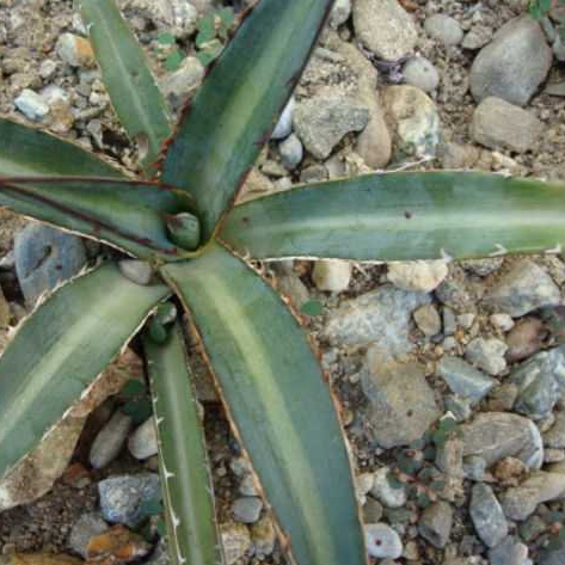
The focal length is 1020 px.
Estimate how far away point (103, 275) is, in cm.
54.0
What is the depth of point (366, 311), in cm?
60.6
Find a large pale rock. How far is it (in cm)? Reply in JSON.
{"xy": [29, 467], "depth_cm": 54.8}
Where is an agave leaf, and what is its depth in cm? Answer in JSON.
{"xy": [276, 409], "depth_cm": 48.7}
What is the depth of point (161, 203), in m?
0.53
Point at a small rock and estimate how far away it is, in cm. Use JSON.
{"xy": [375, 319], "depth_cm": 60.7}
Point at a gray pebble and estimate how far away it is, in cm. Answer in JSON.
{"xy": [395, 399], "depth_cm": 58.2}
